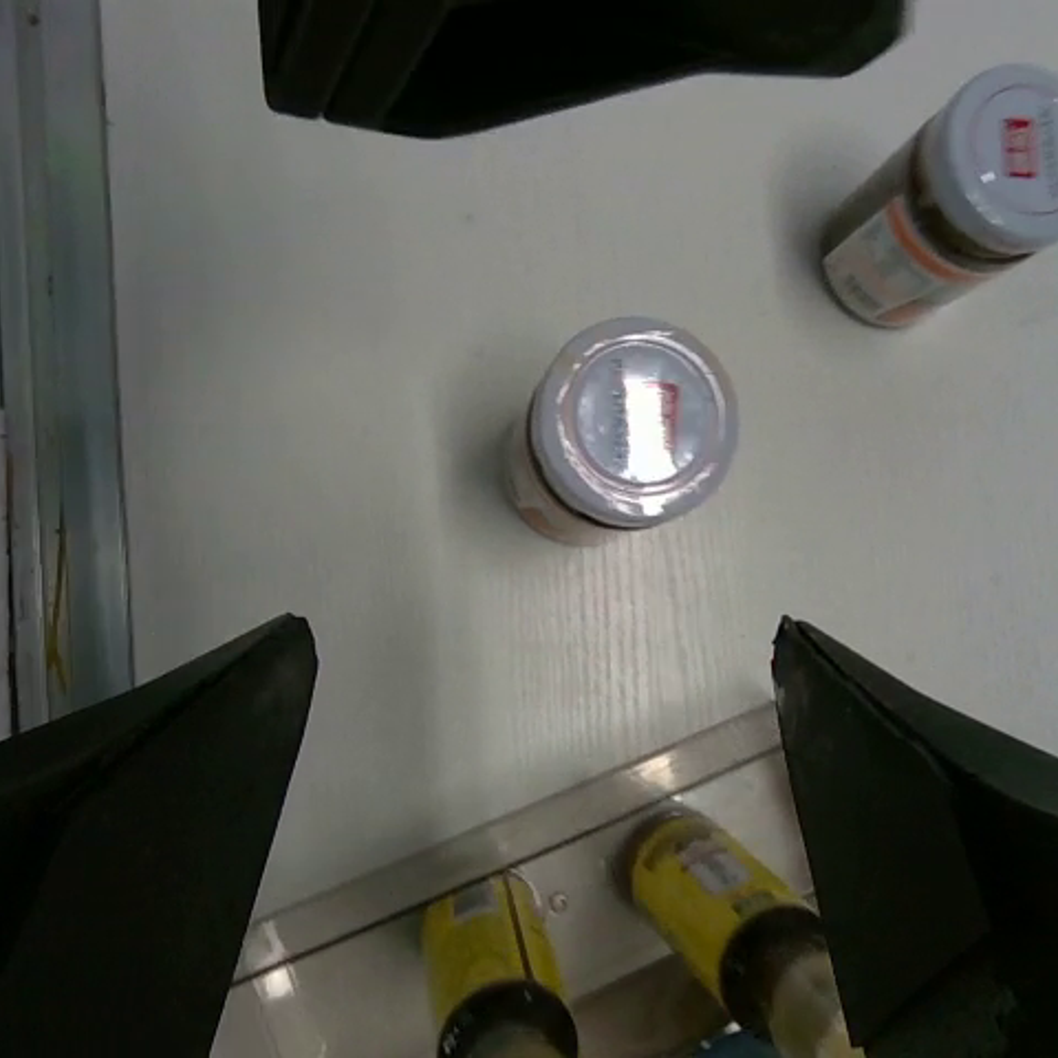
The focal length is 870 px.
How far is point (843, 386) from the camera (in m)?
0.370
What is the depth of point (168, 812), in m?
0.098
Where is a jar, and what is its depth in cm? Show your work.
Location: (1001, 175)
Opposite edges: (907, 144), (1020, 262)
Apparent size = sqrt((1020 - 907)^2 + (262 - 144)^2) = 163 px
Actual size: about 5.7 cm
Distance = focal length * actual size / apparent size = 870 * 5.7 / 163 = 30.4 cm
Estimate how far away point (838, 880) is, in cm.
11.6
